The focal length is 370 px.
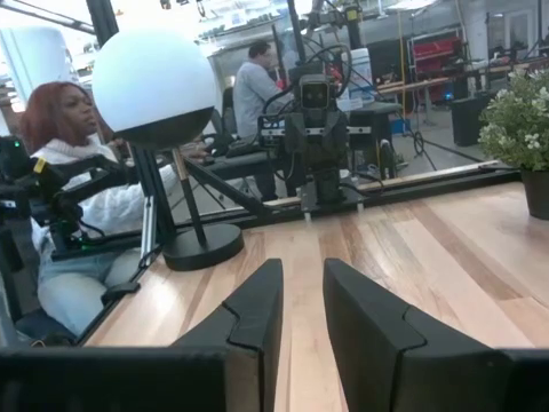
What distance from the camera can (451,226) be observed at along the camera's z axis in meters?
0.599

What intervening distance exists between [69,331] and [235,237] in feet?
0.978

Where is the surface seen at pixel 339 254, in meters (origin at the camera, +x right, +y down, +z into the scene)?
(0.100, 0.076, 0.581)

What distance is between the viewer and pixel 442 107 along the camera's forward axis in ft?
14.908

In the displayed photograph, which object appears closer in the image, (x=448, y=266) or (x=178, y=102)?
(x=448, y=266)

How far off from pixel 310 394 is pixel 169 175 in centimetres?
59.5

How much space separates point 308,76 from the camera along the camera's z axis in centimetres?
60.6

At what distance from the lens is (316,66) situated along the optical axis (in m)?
0.637

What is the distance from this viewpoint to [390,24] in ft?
14.592

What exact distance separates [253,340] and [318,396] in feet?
0.991

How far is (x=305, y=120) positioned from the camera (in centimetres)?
60.2

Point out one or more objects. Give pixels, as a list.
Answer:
- person [68, 113]

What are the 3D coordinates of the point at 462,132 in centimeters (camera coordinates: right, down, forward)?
(225.4, -88.5, 448.3)

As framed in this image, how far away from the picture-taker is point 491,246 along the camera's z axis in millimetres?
511

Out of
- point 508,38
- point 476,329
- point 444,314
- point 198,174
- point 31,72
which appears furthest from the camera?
point 508,38

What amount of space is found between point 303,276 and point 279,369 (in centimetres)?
18.8

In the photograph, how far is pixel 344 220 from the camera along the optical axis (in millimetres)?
717

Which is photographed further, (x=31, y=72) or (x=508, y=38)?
(x=508, y=38)
